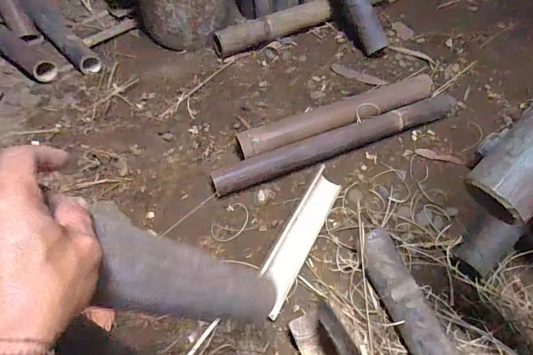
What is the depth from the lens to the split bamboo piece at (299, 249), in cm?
77.2
